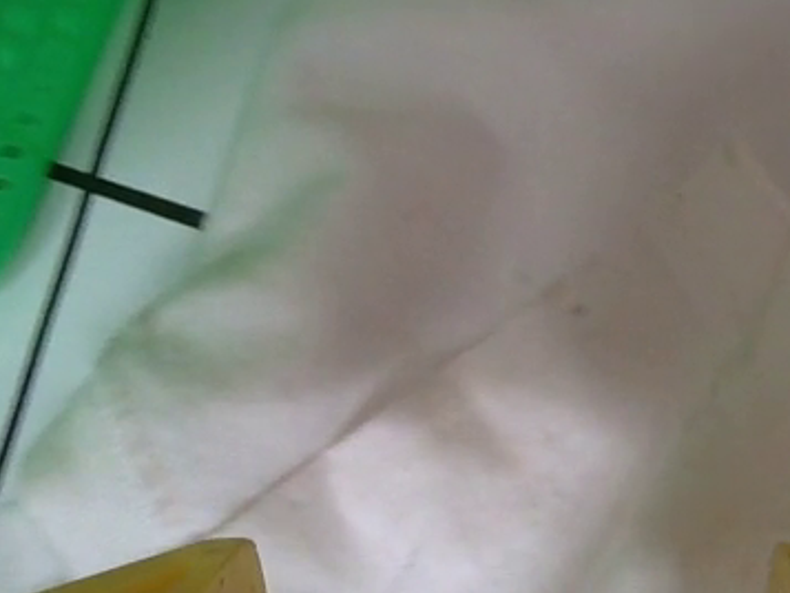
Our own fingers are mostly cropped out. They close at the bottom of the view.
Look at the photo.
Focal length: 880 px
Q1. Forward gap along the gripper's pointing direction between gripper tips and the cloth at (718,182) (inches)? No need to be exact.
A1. 3 inches or so.

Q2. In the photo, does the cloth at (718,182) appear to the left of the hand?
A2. No.

